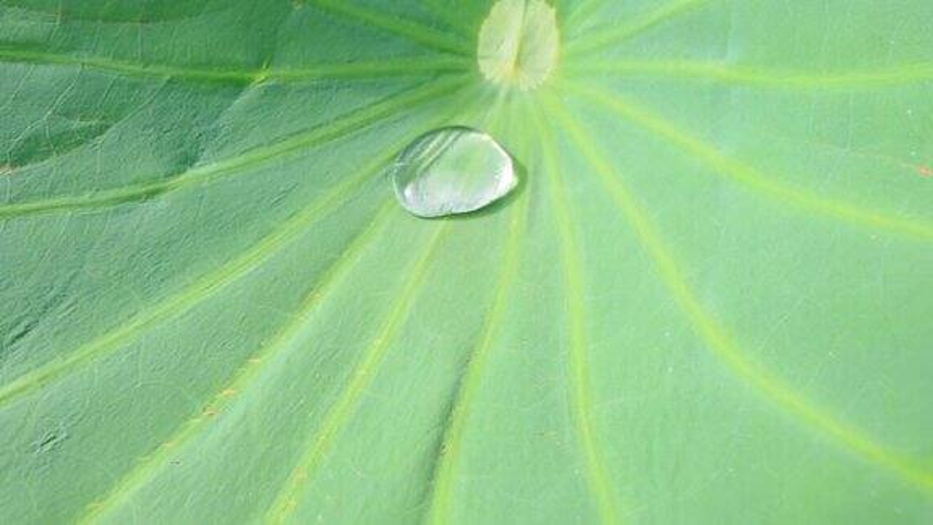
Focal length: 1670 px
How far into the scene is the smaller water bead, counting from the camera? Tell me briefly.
I'd estimate 300mm.
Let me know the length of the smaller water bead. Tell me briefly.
Probably 22mm.
